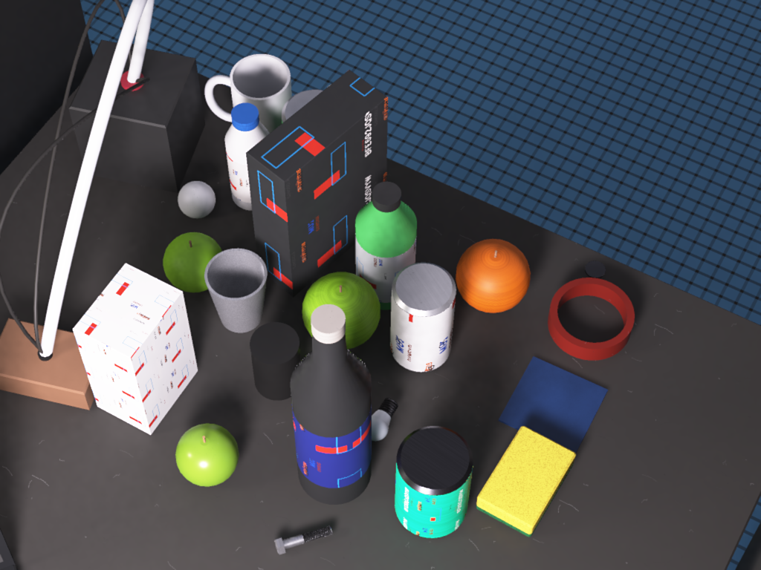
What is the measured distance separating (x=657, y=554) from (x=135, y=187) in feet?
2.381

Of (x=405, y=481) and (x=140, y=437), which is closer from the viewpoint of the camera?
(x=405, y=481)

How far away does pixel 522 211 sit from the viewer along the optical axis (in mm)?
2832

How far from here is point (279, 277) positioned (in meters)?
1.651

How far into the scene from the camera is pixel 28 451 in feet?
5.102

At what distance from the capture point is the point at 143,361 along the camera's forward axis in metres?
1.463

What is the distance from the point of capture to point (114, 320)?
145.5cm

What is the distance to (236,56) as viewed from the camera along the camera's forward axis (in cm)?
304.1

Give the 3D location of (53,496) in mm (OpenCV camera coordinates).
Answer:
(-335, 217, 1528)

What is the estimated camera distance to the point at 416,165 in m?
2.891

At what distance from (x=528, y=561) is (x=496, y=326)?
0.276 m

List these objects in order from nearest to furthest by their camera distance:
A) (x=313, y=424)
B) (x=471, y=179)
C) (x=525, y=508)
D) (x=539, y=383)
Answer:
(x=313, y=424)
(x=525, y=508)
(x=539, y=383)
(x=471, y=179)

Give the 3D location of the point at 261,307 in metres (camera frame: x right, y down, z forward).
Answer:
(-0.129, 0.025, 1.613)

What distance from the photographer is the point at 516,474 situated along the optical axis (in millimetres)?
1517

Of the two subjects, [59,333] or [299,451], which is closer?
[299,451]

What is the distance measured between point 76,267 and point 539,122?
1.461 metres

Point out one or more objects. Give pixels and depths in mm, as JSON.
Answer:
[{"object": "tile", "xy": [554, 404], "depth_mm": 1587}, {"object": "can", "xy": [422, 316], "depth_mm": 1511}]

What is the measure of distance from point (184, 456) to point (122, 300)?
0.169 metres
